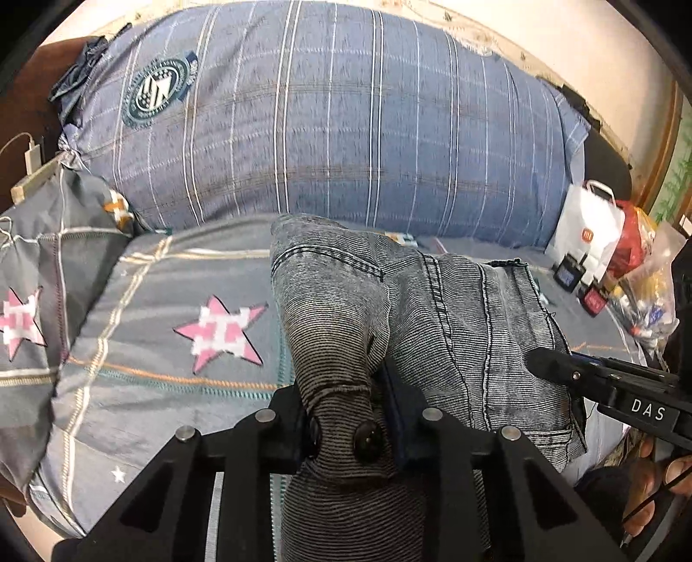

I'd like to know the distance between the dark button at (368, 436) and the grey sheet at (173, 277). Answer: 325mm
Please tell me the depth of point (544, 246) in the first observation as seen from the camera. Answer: 549mm
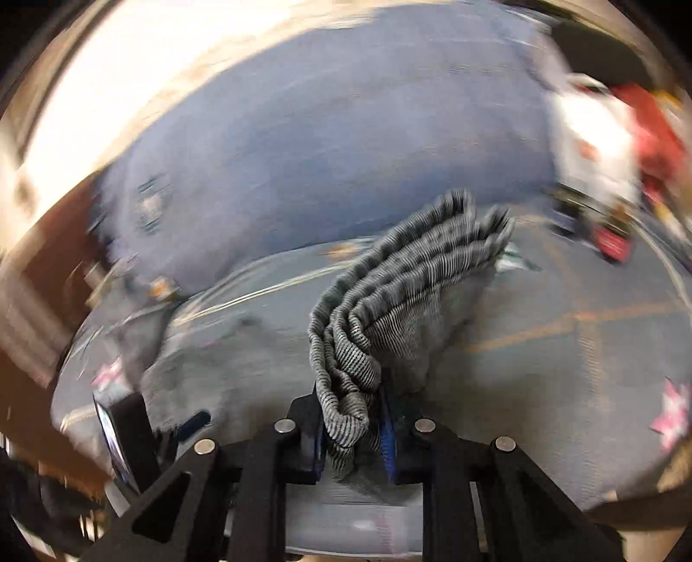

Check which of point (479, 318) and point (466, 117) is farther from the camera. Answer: Point (466, 117)
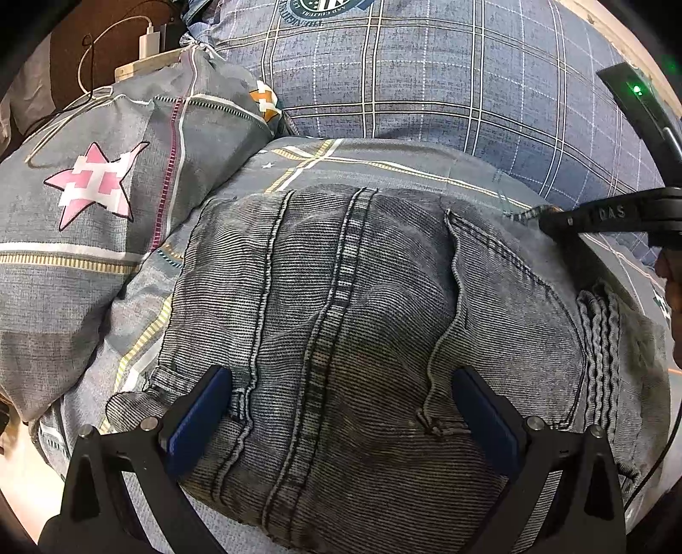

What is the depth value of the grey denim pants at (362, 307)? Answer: 100mm
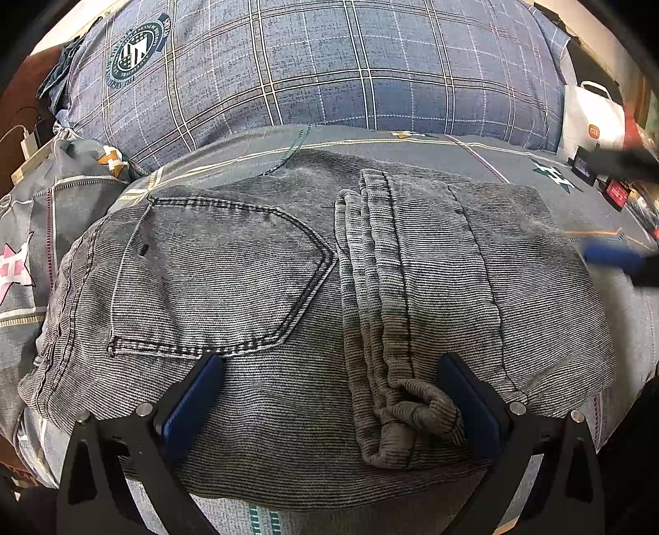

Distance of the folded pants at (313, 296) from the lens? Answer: 125mm
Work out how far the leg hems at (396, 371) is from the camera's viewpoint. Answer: 100mm
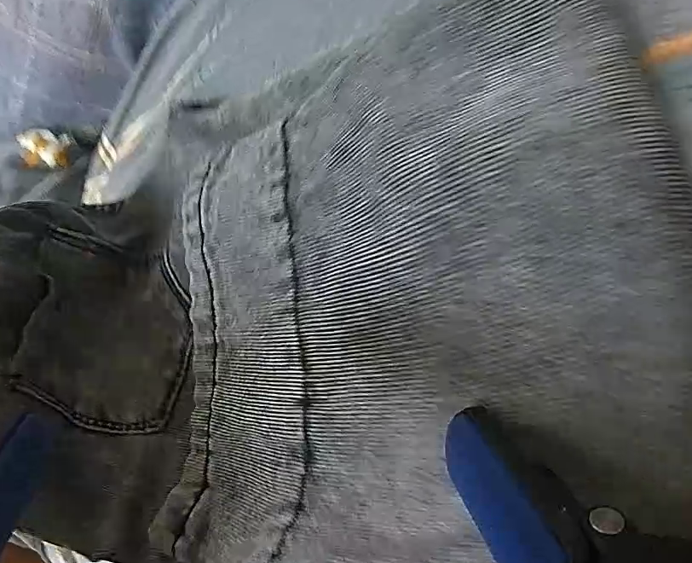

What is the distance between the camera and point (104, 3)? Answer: 392mm
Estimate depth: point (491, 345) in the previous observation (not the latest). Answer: 104mm
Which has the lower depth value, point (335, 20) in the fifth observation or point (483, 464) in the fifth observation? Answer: Point (483, 464) in the fifth observation
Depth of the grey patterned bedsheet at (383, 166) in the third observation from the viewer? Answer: 263mm
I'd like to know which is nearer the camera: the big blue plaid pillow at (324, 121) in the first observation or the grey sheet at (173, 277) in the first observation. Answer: The grey sheet
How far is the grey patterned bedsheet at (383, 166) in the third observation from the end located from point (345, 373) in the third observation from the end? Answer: 245mm
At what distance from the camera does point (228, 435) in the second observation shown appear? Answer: 258mm
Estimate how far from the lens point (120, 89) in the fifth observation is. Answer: 494mm
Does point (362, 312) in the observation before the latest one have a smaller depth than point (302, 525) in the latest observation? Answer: Yes
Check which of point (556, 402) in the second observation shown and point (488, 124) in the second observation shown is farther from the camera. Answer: Point (488, 124) in the second observation shown
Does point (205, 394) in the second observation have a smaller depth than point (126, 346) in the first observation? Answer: No
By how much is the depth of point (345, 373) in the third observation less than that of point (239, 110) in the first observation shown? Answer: 230mm
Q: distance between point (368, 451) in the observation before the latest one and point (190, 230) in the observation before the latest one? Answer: 157mm
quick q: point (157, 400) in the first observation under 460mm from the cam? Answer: Yes
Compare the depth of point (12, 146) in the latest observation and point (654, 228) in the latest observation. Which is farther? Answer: Point (12, 146) in the latest observation
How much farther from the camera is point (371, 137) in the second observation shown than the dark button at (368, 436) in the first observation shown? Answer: 302mm
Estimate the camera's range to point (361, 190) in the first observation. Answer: 425mm
